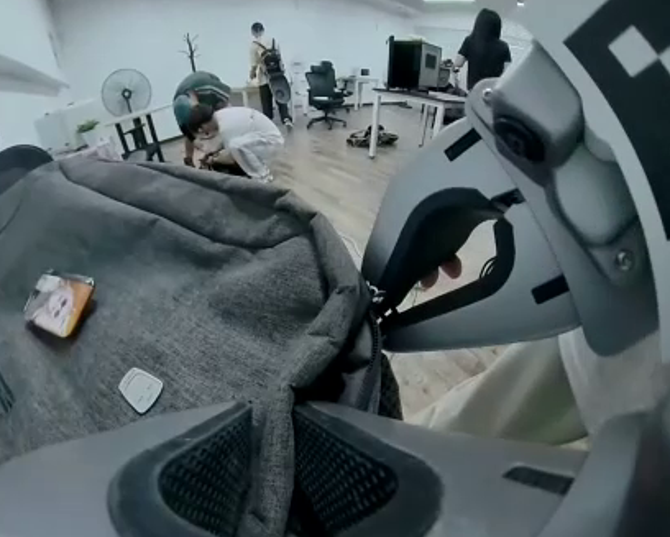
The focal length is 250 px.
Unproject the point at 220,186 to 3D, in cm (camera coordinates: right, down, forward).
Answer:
(-8.0, -6.1, 16.1)

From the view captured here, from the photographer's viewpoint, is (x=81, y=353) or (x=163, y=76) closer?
(x=81, y=353)

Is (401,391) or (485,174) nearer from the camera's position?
(485,174)

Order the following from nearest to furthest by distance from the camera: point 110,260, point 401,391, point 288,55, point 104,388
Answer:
point 104,388 → point 110,260 → point 401,391 → point 288,55

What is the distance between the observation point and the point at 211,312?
121 mm

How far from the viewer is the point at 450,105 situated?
2.200m

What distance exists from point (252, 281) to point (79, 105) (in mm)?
1758

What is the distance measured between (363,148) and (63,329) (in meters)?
3.269

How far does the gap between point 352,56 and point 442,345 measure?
5.999 meters

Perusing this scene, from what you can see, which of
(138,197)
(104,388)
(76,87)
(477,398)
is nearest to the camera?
(104,388)

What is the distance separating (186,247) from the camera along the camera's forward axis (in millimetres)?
140

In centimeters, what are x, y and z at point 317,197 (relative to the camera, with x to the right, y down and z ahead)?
(-12.4, -56.4, 195.6)

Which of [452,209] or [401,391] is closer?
[452,209]

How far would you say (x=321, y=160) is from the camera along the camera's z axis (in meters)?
2.610

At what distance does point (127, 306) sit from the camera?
0.116 m

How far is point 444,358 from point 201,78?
2.937 metres

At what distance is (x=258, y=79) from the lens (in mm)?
3301

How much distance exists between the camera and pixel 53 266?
4.61 inches

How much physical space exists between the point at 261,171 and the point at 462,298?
2241 mm

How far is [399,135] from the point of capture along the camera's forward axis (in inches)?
137.89

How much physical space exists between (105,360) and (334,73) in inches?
199.59

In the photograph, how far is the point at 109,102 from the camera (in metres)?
2.183

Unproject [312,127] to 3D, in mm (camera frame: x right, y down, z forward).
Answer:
(-272, -2321, 3807)
